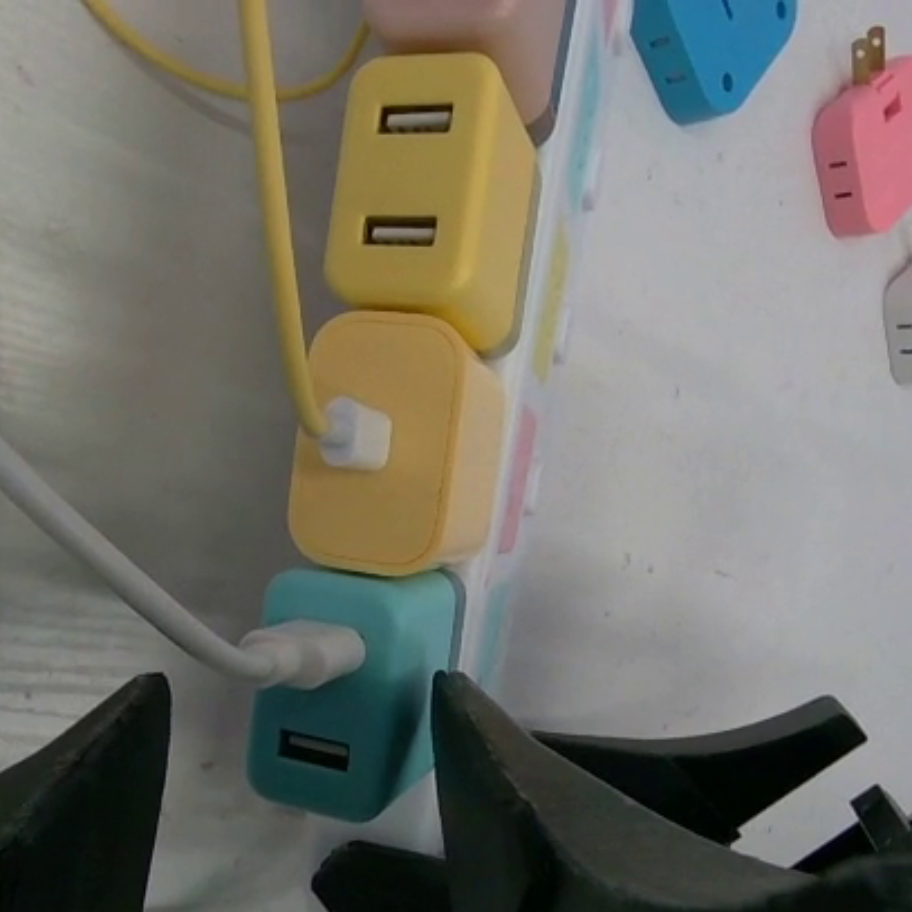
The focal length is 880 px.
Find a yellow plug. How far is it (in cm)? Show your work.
Pixel: (438, 155)
Endpoints: (419, 311), (451, 55)
Size in pixels = sqrt((451 - 419)**2 + (311 - 55)**2) = 258 px
Physical size ~ 4.3 cm
Distance from the camera = focal length * physical size / size in pixels = 880 * 4.3 / 258 = 14.7 cm
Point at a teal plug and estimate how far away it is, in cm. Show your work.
Pixel: (339, 749)
Endpoints: (338, 820), (366, 577)
Size in pixels = sqrt((366 - 338)**2 + (820 - 577)**2) = 245 px
Physical size ~ 4.4 cm
Distance from the camera = focal length * physical size / size in pixels = 880 * 4.4 / 245 = 15.8 cm
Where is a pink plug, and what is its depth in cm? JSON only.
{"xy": [877, 135], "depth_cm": 34.1}
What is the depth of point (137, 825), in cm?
12.3
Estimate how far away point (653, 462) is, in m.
0.31
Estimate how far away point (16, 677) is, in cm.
19.6
